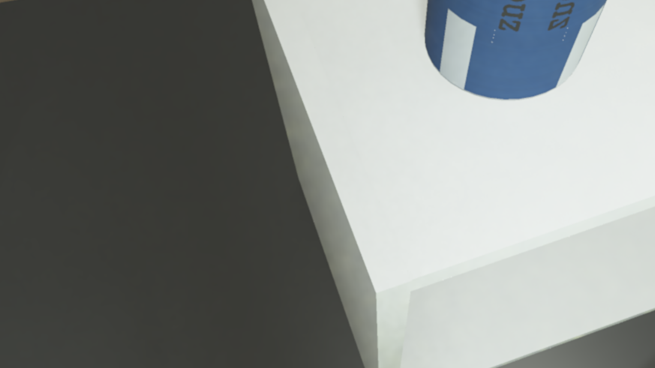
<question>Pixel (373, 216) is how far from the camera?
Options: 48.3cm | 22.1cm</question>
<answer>22.1cm</answer>
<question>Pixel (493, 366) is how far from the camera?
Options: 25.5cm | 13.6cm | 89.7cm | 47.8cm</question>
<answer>47.8cm</answer>
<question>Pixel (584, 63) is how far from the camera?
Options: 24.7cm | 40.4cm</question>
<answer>24.7cm</answer>
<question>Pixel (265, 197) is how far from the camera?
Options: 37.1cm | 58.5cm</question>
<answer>58.5cm</answer>
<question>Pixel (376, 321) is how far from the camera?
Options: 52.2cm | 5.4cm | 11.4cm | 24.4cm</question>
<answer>24.4cm</answer>
